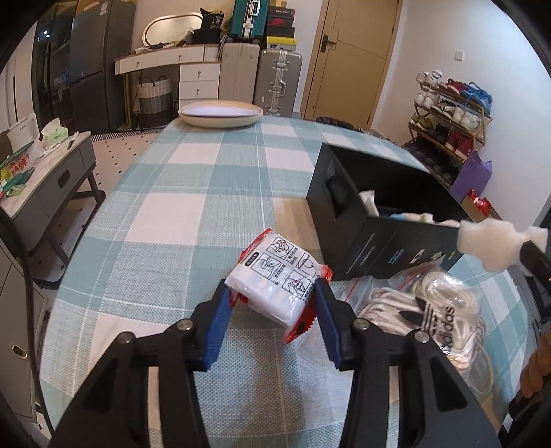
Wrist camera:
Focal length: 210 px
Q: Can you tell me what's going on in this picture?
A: A black gripper reaches towards a small red and white packet on a checked tabletop, beside a dark bin and some plastic-wrapped items, in a room with suitcases and a shoe rack.
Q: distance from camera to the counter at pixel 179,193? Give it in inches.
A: 8.8
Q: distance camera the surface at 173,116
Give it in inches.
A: 63.5
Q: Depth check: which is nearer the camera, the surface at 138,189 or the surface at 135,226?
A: surface at 135,226
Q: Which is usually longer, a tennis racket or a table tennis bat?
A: A tennis racket
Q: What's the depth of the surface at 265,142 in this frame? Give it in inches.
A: 14.5
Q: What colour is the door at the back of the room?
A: Light brown
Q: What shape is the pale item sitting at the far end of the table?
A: It is round and fairly flat, like a shallow disc or dish.
